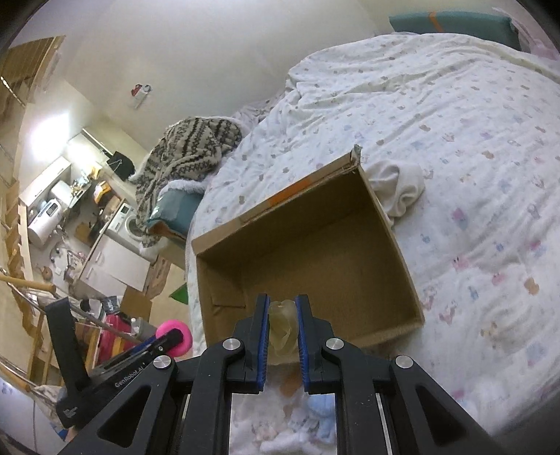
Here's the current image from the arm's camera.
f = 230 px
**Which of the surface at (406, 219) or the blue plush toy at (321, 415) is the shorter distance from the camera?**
The blue plush toy at (321, 415)

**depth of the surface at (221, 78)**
131.2 cm

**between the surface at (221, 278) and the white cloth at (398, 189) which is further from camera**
The surface at (221, 278)

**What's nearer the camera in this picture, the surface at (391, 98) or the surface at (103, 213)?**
The surface at (391, 98)

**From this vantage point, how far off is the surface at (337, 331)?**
27.8 cm

